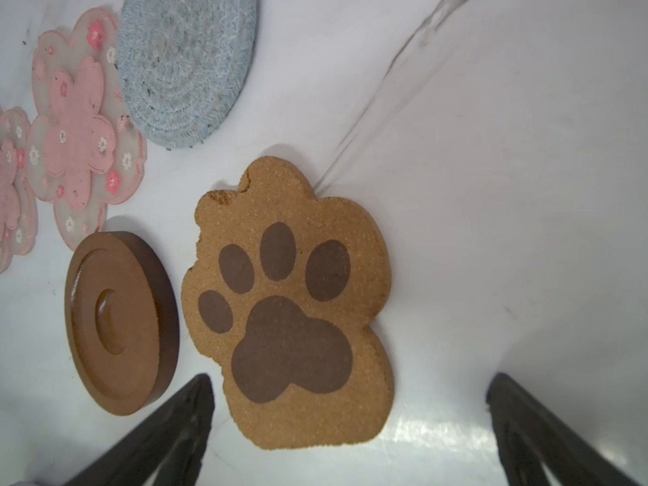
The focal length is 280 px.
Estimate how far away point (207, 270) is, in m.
0.144
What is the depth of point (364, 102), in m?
0.112
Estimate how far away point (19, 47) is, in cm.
23.9
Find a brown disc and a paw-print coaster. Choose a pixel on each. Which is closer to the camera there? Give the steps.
Brown disc: pixel (123, 329), depth ≈ 17.8 cm
Paw-print coaster: pixel (287, 281), depth ≈ 12.4 cm
Comparison: 12.4 < 17.8
Closer: paw-print coaster
